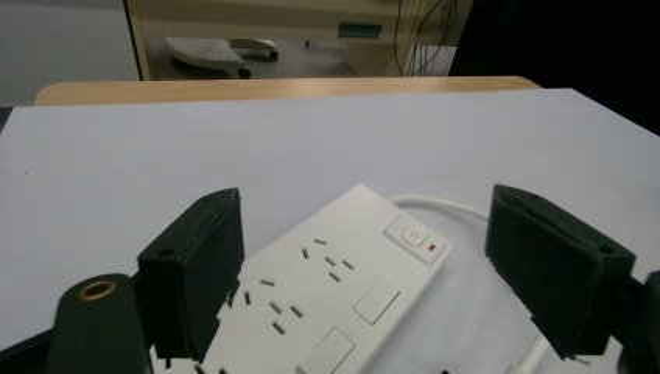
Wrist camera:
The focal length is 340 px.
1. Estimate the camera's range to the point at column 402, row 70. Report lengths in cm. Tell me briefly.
Maybe 170.0 centimetres.
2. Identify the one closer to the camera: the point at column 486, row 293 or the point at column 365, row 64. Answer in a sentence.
The point at column 486, row 293 is in front.
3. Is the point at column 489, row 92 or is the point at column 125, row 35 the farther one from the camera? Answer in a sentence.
I think the point at column 125, row 35.
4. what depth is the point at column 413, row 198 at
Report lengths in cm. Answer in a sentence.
That's 28.7 centimetres.
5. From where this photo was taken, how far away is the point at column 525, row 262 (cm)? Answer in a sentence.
I'd estimate 8.4 centimetres.
